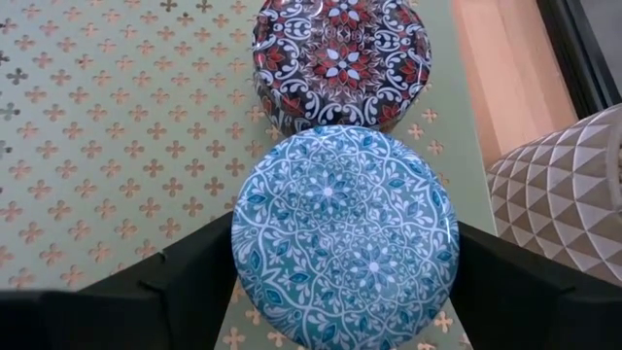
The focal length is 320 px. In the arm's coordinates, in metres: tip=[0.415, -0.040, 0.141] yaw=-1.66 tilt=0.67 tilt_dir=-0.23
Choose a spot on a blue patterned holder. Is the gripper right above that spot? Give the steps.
Blue patterned holder: pixel (345, 233)
Going straight down, the gripper lands at: (340, 229)
Offset right in the picture ~ -0.004 m
Offset up in the picture ~ -0.004 m
Picture right, in the arm's axes = (cos(yaw), sin(yaw)) = (cos(-1.66), sin(-1.66)) = (-0.089, -0.996)
Picture up, in the arm's axes = (-sin(yaw), cos(yaw)) = (0.996, -0.089)
Move = offset right * picture right + offset up * picture up = -0.004 * (-0.089, -0.996) + (-0.004) * (0.996, -0.089) = (-0.004, 0.004) m
New position = tip + move = (0.415, -0.040) + (-0.004, 0.004) = (0.411, -0.036) m
Length of the move = sqrt((-0.004)**2 + 0.004**2) = 0.006 m
Lined up (within 0.02 m)? 0.006 < 0.02, so yes
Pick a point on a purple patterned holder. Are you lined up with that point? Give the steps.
Purple patterned holder: pixel (340, 58)
Going straight down, the gripper lands at: (340, 229)
Offset right in the picture ~ -0.003 m
Offset up in the picture ~ 0.053 m
Picture right, in the arm's axes = (cos(yaw), sin(yaw)) = (cos(-1.66), sin(-1.66)) = (-0.089, -0.996)
Picture up, in the arm's axes = (-sin(yaw), cos(yaw)) = (0.996, -0.089)
Move = offset right * picture right + offset up * picture up = -0.003 * (-0.089, -0.996) + 0.053 * (0.996, -0.089) = (0.053, -0.002) m
New position = tip + move = (0.415, -0.040) + (0.053, -0.002) = (0.468, -0.042) m
Length of the move = sqrt(0.053**2 + (-0.002)**2) = 0.053 m
Lined up (within 0.02 m)? 0.053 >= 0.02, so no
